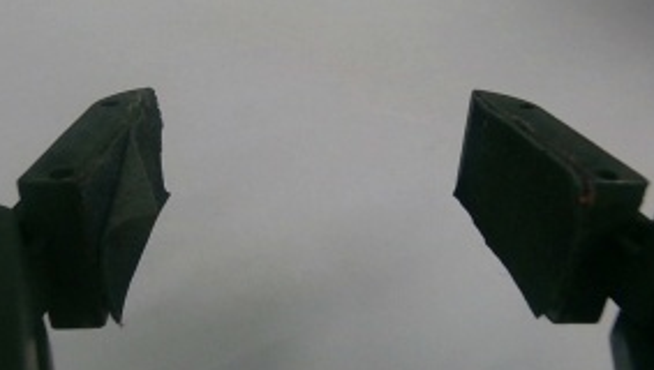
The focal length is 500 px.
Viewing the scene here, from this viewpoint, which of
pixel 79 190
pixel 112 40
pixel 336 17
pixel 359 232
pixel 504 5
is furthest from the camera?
pixel 504 5

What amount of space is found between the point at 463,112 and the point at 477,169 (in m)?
0.117

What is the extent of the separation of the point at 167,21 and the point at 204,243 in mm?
120

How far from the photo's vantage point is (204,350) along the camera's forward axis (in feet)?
0.438

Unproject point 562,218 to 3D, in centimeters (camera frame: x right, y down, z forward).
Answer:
(3.7, 0.5, 8.2)

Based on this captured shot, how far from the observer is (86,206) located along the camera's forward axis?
0.072 m

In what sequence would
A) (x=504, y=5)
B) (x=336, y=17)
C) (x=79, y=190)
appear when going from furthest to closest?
(x=504, y=5)
(x=336, y=17)
(x=79, y=190)

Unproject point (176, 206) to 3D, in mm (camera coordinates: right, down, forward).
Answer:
(-49, 7, 160)

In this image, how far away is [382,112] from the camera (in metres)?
0.206

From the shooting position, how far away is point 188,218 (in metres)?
0.158

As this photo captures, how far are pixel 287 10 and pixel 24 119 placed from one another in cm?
13.0

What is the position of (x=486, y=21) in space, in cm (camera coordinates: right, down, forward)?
(8.3, -8.6, 26.6)

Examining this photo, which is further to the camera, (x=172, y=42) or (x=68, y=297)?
(x=172, y=42)

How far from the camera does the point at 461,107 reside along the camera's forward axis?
21.7cm

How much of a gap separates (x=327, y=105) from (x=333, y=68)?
0.025m

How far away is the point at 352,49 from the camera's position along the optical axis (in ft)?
0.757

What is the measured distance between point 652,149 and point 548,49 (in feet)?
0.229

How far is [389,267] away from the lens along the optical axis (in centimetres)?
16.0

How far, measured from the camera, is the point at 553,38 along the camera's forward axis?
0.876 feet

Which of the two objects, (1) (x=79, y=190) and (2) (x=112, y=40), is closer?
(1) (x=79, y=190)

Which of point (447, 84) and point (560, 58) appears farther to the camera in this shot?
point (560, 58)

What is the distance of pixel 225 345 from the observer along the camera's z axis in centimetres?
13.5

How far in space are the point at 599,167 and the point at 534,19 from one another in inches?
8.85
